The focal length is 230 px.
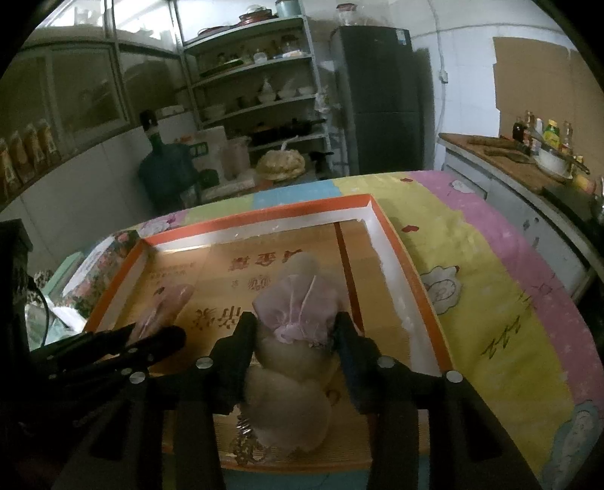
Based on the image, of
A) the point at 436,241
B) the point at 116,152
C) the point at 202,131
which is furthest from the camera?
the point at 202,131

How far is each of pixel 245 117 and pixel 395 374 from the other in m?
2.146

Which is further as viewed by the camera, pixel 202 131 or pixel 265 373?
pixel 202 131

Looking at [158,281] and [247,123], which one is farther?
[247,123]

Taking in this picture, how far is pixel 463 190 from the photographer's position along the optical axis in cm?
27.7

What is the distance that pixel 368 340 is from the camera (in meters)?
0.092

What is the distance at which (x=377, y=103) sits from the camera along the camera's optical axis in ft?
4.480

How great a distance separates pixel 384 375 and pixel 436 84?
6.831 feet

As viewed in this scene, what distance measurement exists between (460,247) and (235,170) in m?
1.365

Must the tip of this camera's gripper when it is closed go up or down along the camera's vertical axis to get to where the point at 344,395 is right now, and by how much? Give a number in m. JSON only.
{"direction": "down", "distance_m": 0.045}

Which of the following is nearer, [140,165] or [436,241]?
[436,241]

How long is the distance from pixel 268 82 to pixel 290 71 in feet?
0.973

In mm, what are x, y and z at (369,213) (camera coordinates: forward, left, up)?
(237, -76, 46)

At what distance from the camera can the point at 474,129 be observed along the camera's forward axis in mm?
1036

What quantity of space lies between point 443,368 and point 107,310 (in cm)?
30.2

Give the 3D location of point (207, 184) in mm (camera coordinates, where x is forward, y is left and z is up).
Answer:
(1128, 474, 384)

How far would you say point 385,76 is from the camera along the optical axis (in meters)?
1.218

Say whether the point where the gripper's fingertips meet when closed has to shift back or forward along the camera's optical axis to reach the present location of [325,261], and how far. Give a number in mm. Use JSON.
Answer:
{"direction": "forward", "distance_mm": 81}

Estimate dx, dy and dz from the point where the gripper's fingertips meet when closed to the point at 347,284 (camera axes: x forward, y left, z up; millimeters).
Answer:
(55, -39, 14)

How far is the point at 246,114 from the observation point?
5.622 feet

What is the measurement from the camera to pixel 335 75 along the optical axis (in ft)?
5.151

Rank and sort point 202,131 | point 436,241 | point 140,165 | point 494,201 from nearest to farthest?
point 436,241 < point 494,201 < point 140,165 < point 202,131

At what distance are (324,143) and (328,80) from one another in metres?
0.627

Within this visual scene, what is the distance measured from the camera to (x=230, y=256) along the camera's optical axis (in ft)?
0.798

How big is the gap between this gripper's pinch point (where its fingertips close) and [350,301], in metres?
0.057

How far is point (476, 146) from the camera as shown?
628 mm

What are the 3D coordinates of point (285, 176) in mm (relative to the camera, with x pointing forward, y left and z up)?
(1115, 59, 401)
